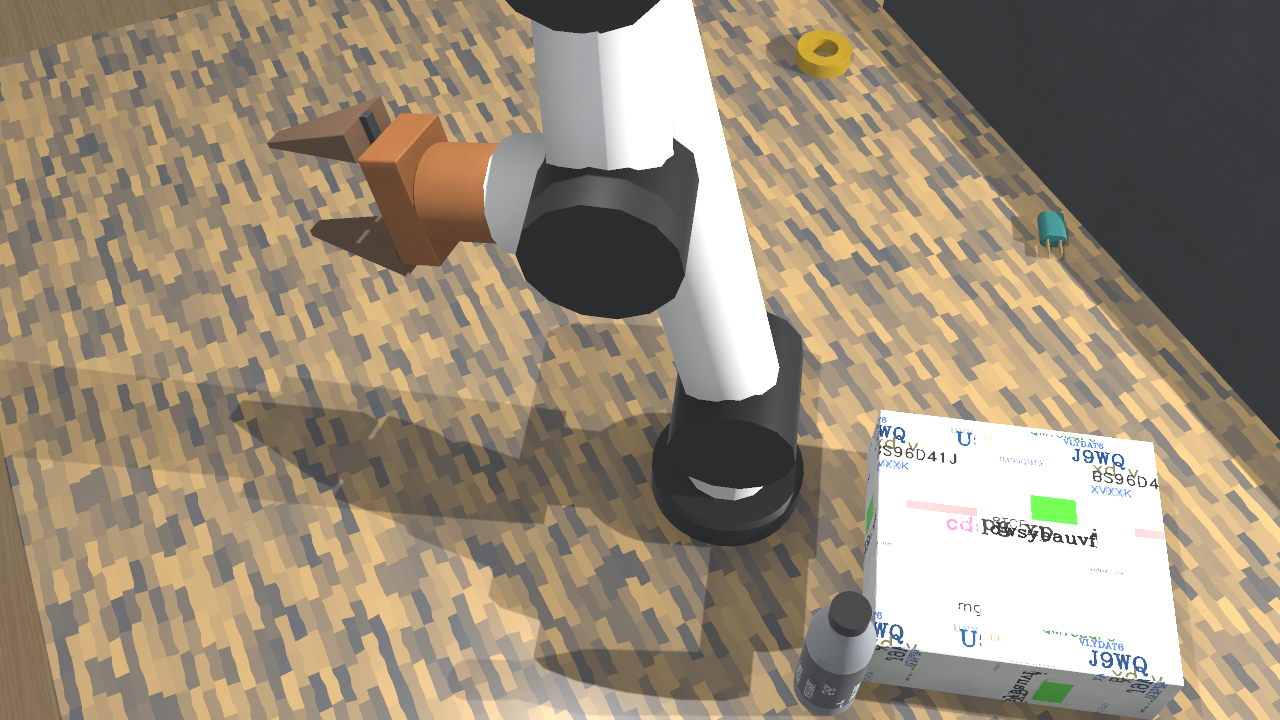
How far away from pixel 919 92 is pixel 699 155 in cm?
74.6

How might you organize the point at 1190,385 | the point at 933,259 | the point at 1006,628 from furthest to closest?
the point at 933,259, the point at 1190,385, the point at 1006,628

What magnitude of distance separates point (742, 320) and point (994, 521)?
299 mm

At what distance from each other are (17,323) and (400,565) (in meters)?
0.474

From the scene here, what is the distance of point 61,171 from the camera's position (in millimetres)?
1346

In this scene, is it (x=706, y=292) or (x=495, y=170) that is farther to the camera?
(x=706, y=292)

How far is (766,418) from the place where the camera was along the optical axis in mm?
962

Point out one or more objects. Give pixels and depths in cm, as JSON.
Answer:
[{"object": "bottle", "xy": [835, 655], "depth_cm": 92.4}]

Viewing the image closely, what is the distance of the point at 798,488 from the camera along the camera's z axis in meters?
1.092

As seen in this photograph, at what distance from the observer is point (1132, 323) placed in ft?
4.101

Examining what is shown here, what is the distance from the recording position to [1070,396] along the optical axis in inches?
47.07

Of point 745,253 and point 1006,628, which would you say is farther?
point 1006,628

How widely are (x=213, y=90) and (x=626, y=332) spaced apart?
22.76 inches

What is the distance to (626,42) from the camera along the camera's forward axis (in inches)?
27.00

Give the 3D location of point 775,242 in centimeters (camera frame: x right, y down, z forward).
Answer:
(14.0, -12.1, 130.5)

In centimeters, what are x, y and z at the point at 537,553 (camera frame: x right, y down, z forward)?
(-8.8, 16.6, 108.6)

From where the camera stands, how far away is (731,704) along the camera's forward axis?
100.9 cm

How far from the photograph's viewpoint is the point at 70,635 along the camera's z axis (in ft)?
3.391
